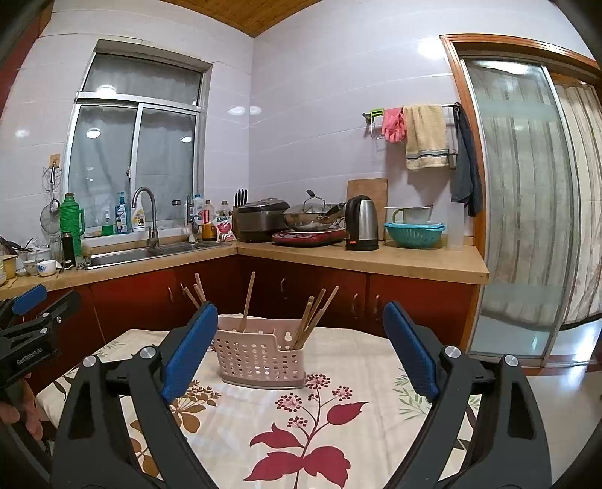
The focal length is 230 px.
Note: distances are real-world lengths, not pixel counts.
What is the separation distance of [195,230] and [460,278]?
59.05 inches

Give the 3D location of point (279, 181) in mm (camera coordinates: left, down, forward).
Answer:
(174, -469, 1752)

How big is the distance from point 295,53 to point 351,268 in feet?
6.063

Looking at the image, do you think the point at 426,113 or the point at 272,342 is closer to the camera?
the point at 272,342

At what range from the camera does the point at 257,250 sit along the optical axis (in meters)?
1.118

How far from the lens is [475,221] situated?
95.0 cm

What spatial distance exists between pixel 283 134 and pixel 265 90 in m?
0.544

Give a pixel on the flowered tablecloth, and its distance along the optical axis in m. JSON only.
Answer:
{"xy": [339, 376], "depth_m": 0.463}

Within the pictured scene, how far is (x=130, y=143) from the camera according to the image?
48.80 inches

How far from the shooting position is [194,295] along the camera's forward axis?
1.021 metres

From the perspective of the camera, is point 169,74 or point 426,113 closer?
point 426,113

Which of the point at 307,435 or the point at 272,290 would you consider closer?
the point at 307,435

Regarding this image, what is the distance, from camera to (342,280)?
84.7cm

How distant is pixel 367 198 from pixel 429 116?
0.599 m

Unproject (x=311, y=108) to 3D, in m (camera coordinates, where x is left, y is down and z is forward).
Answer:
(-0.072, -0.969, 1.486)

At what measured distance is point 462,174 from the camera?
890 millimetres

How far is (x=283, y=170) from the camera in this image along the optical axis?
5.628 ft

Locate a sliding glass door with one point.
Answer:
(519,207)

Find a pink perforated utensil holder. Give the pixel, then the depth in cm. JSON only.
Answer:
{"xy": [260, 357], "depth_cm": 41.4}

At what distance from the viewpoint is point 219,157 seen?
5.605 feet
